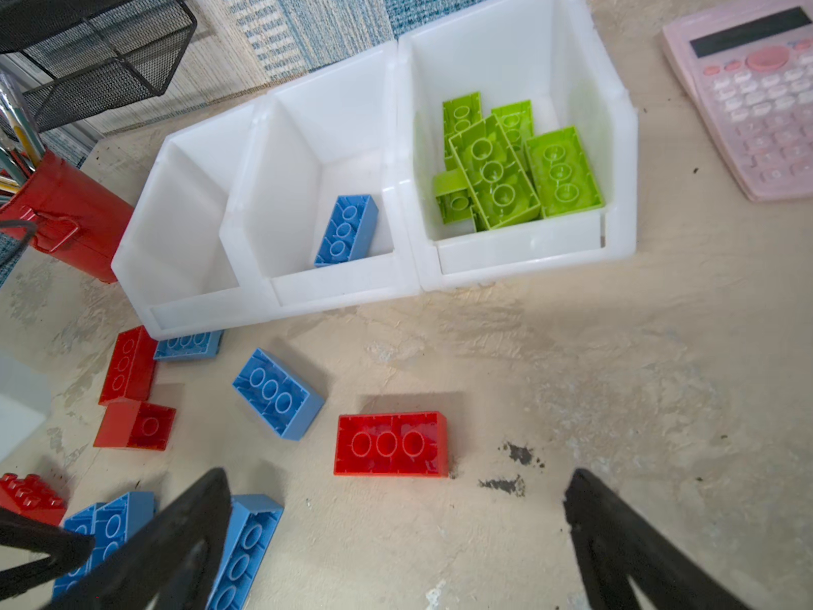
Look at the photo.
### Should the arm shift up or down, in the image from its camera, to be aimed at the pink calculator?
up

### Along the gripper's pointing direction, would the pink calculator lie beyond a 100 mm advance?
yes

### What is the distance that the fingertips are from the blue lego @ <280, 397> in millimeters?
163

### For alignment with the pink calculator, what lateral step should the arm take in millimeters?
234 to the right

### how far ahead of the gripper tips is the red lego @ <392, 443> along its axis
(in millimeters)
80

### Could you work out how far sideways the hand has to go to line up with the red lego @ <392, 443> in millimeters?
2 to the left

